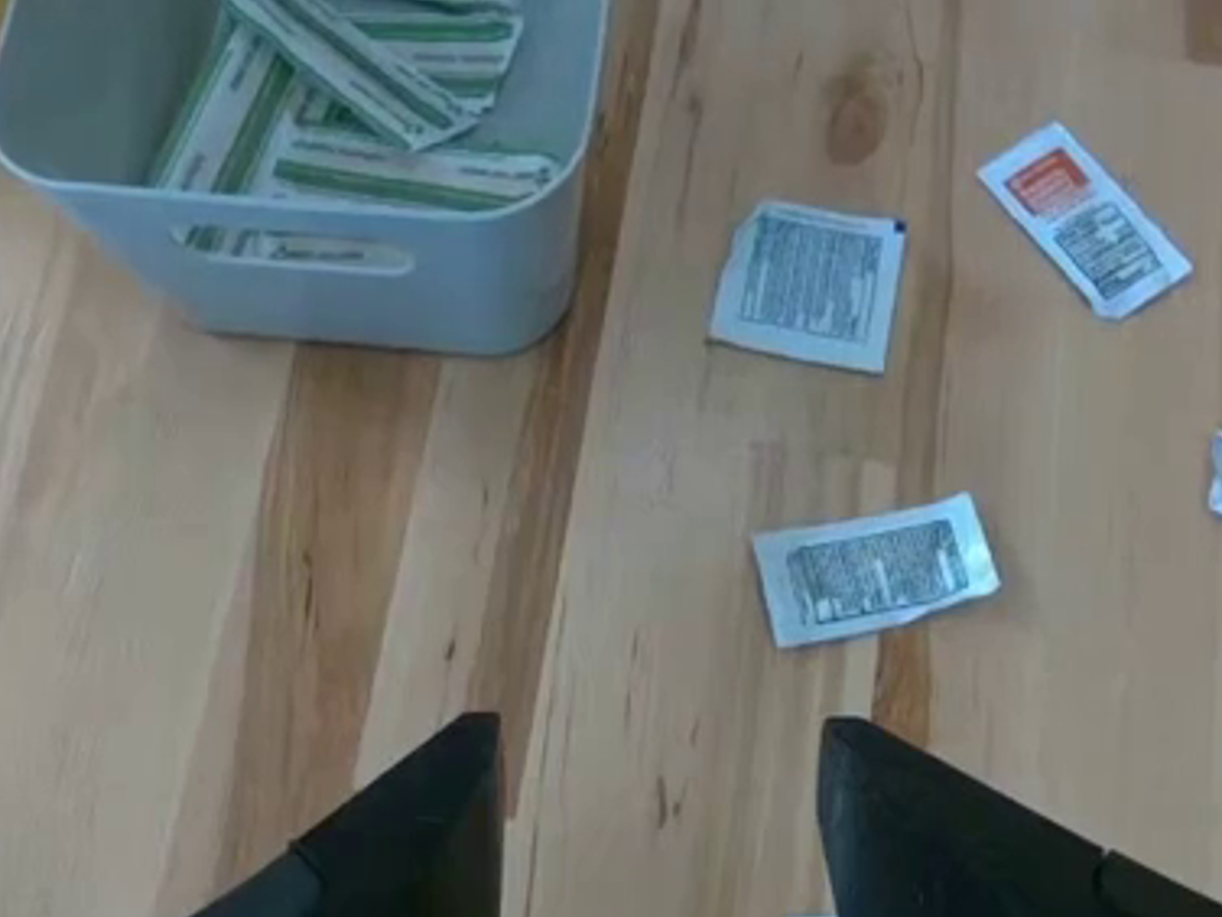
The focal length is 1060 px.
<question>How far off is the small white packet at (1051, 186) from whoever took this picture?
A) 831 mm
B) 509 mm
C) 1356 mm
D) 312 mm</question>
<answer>D) 312 mm</answer>
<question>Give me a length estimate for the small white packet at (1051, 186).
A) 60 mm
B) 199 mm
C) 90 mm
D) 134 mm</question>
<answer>A) 60 mm</answer>
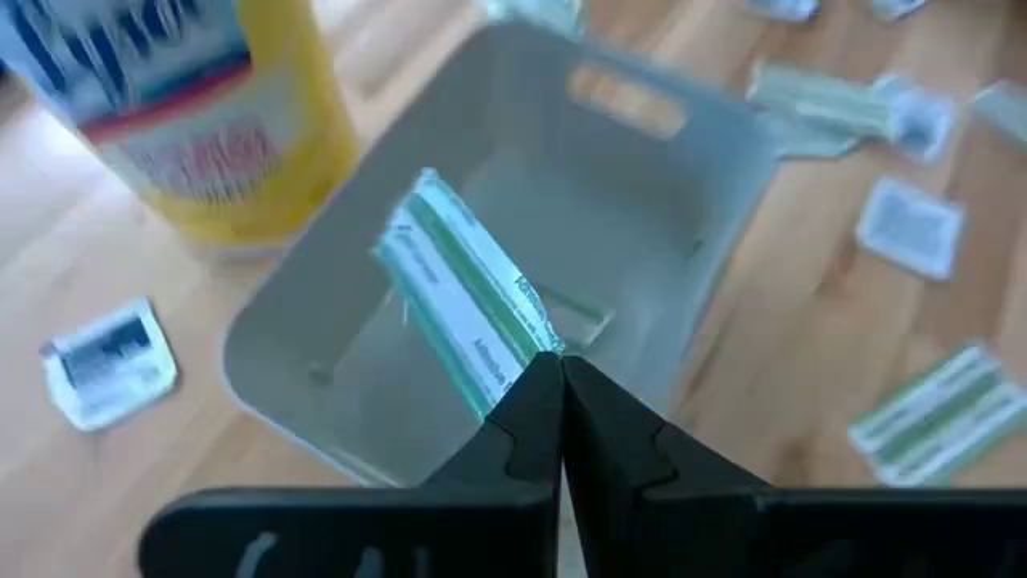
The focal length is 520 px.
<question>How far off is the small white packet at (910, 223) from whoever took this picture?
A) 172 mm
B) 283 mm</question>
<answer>B) 283 mm</answer>
